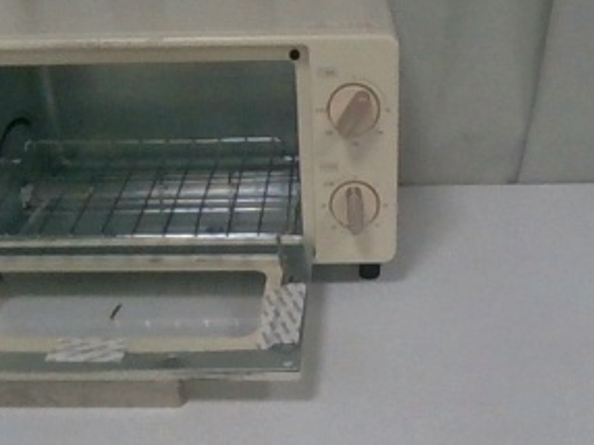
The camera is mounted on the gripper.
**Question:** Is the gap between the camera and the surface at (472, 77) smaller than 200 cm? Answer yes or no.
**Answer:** yes

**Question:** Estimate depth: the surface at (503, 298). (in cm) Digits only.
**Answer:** 66

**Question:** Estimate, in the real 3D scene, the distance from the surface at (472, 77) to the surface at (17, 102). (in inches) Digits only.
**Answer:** 16

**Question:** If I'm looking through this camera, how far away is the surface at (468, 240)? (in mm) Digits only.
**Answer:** 758

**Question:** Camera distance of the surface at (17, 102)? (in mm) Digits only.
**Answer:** 727

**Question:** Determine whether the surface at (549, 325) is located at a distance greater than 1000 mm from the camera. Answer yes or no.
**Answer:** no

